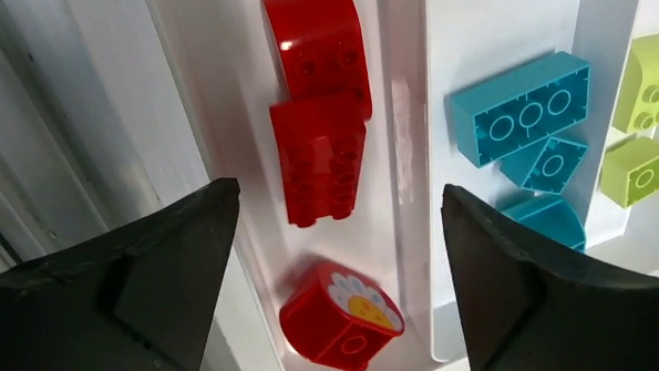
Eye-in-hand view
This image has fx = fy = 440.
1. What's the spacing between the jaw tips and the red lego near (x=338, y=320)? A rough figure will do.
Roughly 86 millimeters
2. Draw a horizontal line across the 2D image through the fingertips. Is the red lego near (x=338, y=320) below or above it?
Below
